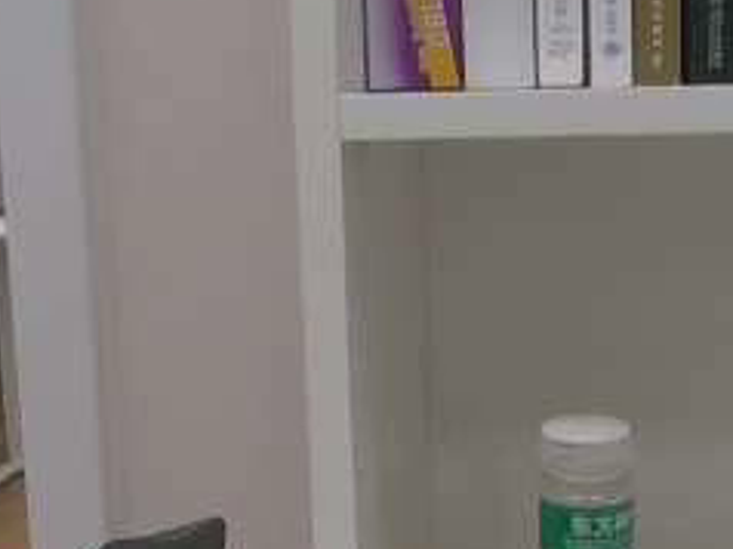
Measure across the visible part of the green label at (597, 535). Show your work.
True size ≈ 3.8 cm
Edges: (540, 535), (632, 535)
Size in pixels = 632 − 540 = 92 px
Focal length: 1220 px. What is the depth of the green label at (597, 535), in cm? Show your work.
Depth = focal length × true size / size in pixels = 1220 × 3.8 / 92 = 50.4 cm
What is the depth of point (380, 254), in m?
0.565
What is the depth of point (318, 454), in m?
0.491
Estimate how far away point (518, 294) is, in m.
0.714
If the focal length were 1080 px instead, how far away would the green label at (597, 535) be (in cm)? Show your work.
Depth = focal length × true size / size in pixels = 1080 × 3.8 / 92 = 44.6 cm
